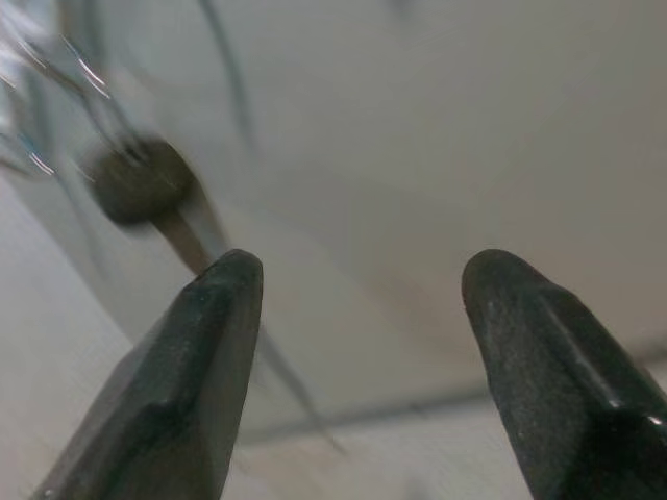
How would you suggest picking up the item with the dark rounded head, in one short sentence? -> Grip it firmly by its dark rounded head and keep the attached metal loops from snagging.
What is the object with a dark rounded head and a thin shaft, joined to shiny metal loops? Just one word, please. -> Key
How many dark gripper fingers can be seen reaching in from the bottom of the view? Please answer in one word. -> Two
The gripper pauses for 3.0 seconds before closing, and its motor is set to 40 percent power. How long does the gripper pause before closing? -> 3.0 seconds
What is the direct line distance between the spot at (646, 335) and the blurred key at pixel (140, 183) in mm? -> roughly 148 mm
